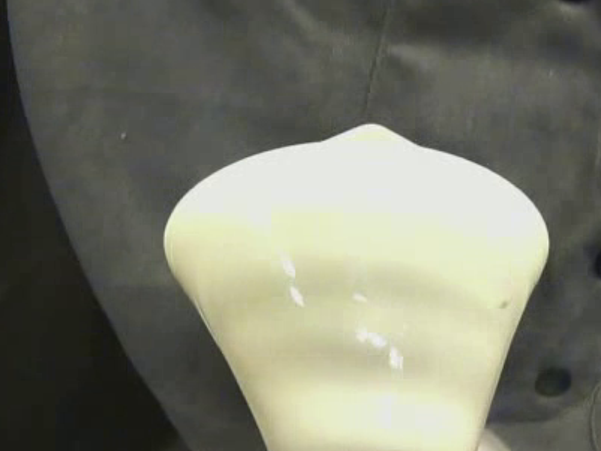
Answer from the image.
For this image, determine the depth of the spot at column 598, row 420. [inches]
approx. 6.9 in

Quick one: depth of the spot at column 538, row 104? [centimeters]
approx. 12.4 cm

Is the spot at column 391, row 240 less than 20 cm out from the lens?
yes

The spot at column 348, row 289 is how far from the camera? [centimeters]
approx. 11.3 cm

